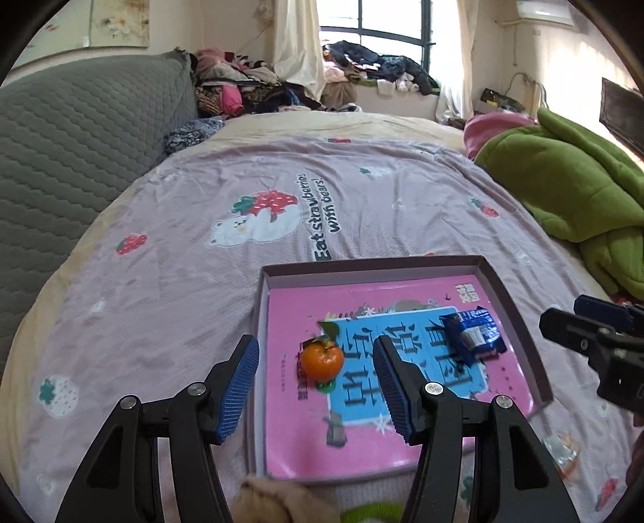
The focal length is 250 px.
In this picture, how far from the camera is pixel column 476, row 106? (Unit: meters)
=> Roughly 1.925 meters.
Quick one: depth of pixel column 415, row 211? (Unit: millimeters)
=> Estimated at 414 millimeters.
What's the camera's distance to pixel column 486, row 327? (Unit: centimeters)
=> I'd say 22.1 centimeters.
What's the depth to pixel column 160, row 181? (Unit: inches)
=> Close to 20.9 inches.
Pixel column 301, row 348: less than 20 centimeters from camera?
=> No
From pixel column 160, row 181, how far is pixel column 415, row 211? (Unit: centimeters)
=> I get 61.7 centimeters.
